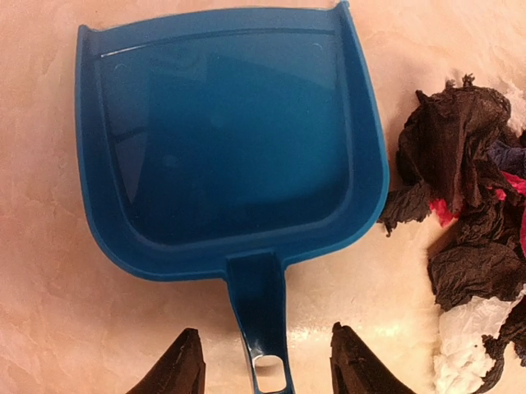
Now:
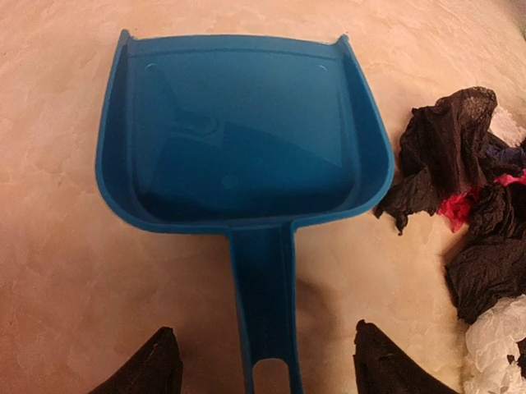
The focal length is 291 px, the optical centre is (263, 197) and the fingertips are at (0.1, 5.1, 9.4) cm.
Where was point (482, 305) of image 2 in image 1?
[456, 300]
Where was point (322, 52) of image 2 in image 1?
[317, 23]
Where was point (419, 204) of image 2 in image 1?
[409, 215]
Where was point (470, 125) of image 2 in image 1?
[477, 131]
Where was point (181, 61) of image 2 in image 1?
[152, 56]
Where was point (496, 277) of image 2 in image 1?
[474, 278]
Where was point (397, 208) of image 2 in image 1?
[387, 218]
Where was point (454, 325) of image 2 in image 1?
[430, 309]
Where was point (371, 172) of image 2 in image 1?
[362, 193]
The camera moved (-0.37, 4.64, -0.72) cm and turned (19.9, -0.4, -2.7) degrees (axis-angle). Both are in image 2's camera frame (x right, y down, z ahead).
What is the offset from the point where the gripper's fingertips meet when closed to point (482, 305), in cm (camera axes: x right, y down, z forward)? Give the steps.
In image 1: (456, 300)
Lens distortion: large, but it has little effect on this depth
Corrected for the turn = (456, 300) rotated by (-19.9, 0.4, 2.7) degrees = (495, 449)
Shift in y = 449 - 305 = 144 px
Pixels from centre = 449 - 197 = 252 px
Depth = (focal length × move down - pixels from centre × move ahead) / shift = (291 × 4.64 - 252 × (-0.72)) / 144 = (1350.24 - (-181.44)) / 144 = 1531.68 / 144 = 10.6 cm
Right of the camera ≈ 10.6 cm
Down from the camera ≈ 5.2 cm
Offset = (right, down, depth) - fingertips = (10.6, 5.2, 10.6) - (0.1, 5.1, 9.4) = (10.5, 0.1, 1.2) cm
If I closed now, would that point be between the fingertips? no
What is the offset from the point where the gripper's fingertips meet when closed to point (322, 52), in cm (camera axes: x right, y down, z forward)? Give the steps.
In image 1: (317, 23)
Lens distortion: large, but it has little effect on this depth
Corrected for the turn = (317, 23) rotated by (-19.9, 0.4, 2.7) degrees = (317, 143)
Shift in y = 143 - 52 = 91 px
Pixels from centre = 143 - 197 = -54 px
Depth = (focal length × move down - pixels from centre × move ahead) / shift = (291 × 4.64 - (-54) × (-0.72)) / 91 = (1350.24 - 38.88) / 91 = 1311.36 / 91 = 14.4 cm
Right of the camera ≈ 3.2 cm
Down from the camera ≈ -8.0 cm
Offset = (right, down, depth) - fingertips = (3.2, -8.0, 14.4) - (0.1, 5.1, 9.4) = (3.1, -13.1, 5.0) cm
If I closed now, would that point be between the fingertips? no
